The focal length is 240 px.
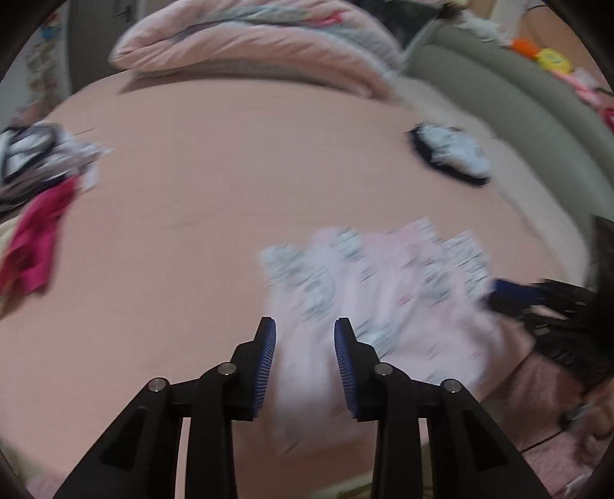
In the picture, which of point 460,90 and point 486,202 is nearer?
point 486,202

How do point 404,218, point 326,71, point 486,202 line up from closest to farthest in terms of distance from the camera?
point 404,218, point 486,202, point 326,71

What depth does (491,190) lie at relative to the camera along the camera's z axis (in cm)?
41.7

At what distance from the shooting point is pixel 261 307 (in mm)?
180

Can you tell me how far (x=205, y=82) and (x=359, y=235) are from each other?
608mm

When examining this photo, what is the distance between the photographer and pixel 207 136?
30.3 centimetres

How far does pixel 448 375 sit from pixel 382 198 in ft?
0.73

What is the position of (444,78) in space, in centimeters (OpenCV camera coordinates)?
(74.3, -94.2, 80.6)

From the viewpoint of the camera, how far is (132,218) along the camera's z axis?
0.653 feet

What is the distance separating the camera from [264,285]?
191 mm

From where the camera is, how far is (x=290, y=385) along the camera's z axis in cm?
15.0

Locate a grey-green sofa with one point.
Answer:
(529, 99)

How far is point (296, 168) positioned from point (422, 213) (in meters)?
0.18

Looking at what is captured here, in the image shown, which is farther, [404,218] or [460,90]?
[460,90]

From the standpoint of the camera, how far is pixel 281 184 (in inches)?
10.44

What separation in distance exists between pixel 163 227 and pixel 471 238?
39.6 cm

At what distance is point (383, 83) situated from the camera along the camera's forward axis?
0.59 meters

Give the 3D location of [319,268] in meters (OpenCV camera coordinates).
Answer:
(0.012, 0.011, 0.208)
